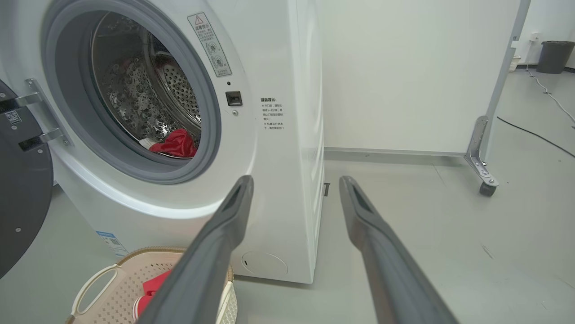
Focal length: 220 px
Which is nearer to the camera, would you say: pixel [315, 300] or pixel [152, 73]?

Pixel [315, 300], by the look of it.

Guess how far pixel [169, 21] is from the lens. Roughly is fine.

Close to 279 mm.

In three-dimensional space, how far apart are pixel [67, 12] and pixel [315, 300]? Roughly is fine.

It comes to 682 mm.

does pixel [261, 30] sit further than 100 mm away from the lens
Write 1 for yes and 0 for no.

1

